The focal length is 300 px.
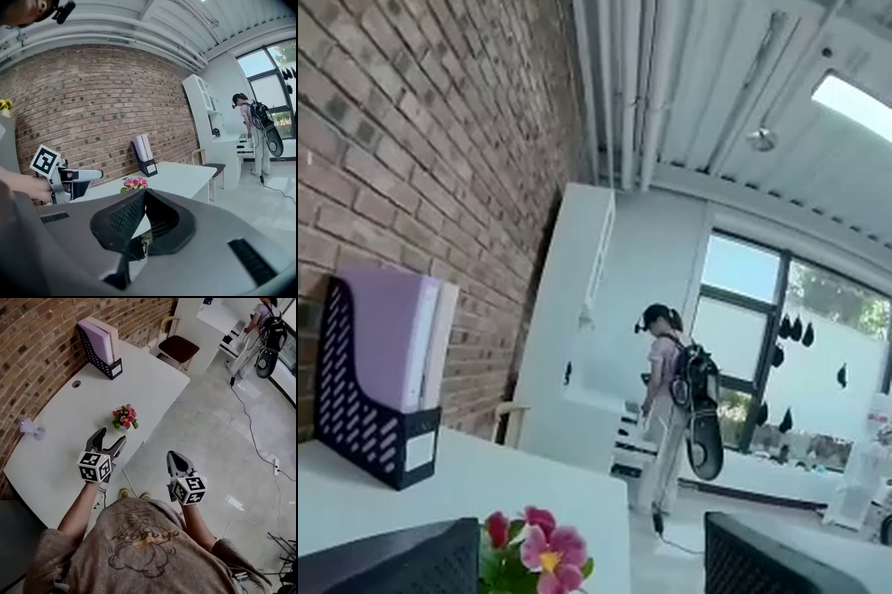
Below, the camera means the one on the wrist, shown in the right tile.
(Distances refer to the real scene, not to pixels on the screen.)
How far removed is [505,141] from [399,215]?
22.49 inches

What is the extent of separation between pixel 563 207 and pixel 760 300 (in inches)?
88.81

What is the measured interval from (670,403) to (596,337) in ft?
3.256

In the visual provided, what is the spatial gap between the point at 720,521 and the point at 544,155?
1583mm

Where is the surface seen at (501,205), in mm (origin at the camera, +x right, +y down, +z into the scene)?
(-348, -353, 1137)

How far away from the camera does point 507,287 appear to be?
135.1 centimetres

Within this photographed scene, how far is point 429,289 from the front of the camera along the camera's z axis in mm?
414

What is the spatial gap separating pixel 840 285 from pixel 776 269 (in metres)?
0.870

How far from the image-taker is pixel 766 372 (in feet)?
9.015

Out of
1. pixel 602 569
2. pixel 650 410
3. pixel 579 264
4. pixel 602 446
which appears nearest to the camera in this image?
pixel 602 569

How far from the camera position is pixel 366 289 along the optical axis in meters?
0.427

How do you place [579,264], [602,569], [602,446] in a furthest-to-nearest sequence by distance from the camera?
[579,264], [602,446], [602,569]

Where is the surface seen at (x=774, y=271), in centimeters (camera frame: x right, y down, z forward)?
(185.9, -32.2, 294.8)

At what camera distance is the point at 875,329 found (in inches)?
110.17

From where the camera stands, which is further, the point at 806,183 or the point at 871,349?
the point at 871,349

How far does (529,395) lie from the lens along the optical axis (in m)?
1.491

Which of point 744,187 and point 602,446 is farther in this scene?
point 744,187

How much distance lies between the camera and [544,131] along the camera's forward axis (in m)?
1.367

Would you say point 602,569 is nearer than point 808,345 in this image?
Yes

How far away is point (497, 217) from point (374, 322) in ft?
2.574

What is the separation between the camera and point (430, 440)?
0.424 m

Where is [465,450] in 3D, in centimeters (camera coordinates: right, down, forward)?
(-29.4, 33.3, 58.5)

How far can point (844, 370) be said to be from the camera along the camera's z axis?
2728mm
